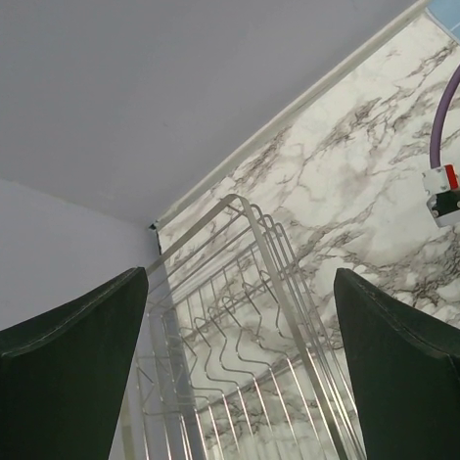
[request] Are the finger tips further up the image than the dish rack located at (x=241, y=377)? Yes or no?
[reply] yes
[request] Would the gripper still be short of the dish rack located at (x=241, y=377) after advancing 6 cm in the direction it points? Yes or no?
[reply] yes
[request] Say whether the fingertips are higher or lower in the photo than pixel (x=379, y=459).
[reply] higher
